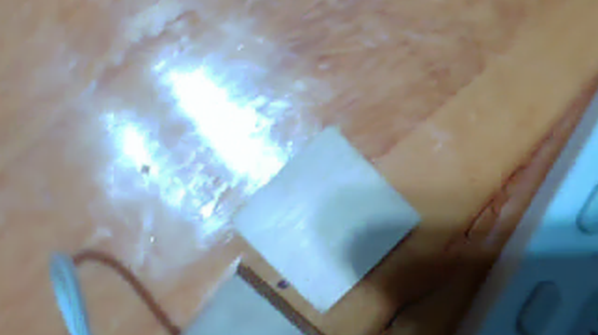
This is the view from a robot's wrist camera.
Point 97,222 has a depth from the camera of 0.347 meters.
Point 58,242 lies at roughly 0.346 meters from the camera.
The z-distance from the camera to point 408,19 is 0.351 meters.
The camera depth at point 92,263 is 0.347 meters.
Measured from the camera, point 21,227 is 0.346 meters away.
From point 572,324 to point 58,242 it is 0.205 meters.
In this image, the depth of point 572,324 is roughly 0.317 meters.
